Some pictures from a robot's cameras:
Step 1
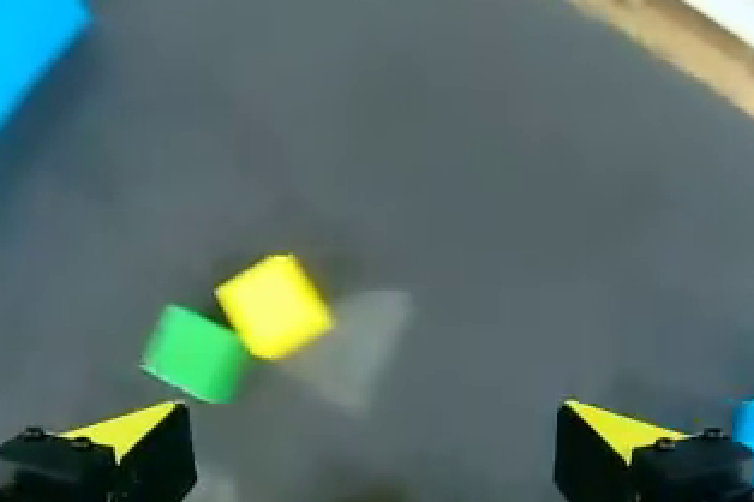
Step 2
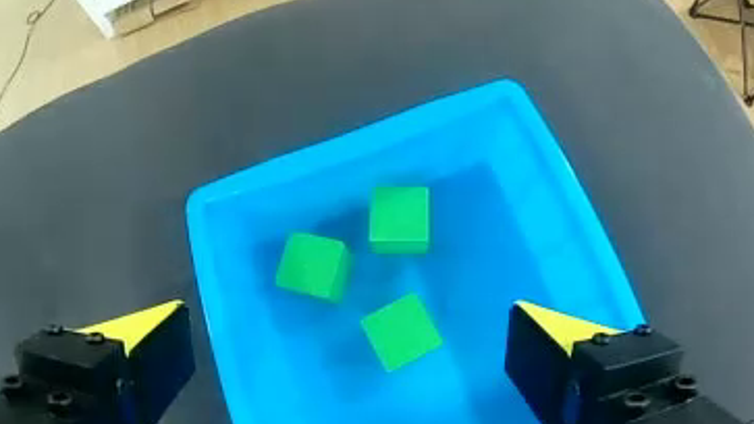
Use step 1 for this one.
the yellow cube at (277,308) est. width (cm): 3.5
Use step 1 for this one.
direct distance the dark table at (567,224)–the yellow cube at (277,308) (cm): 13.8
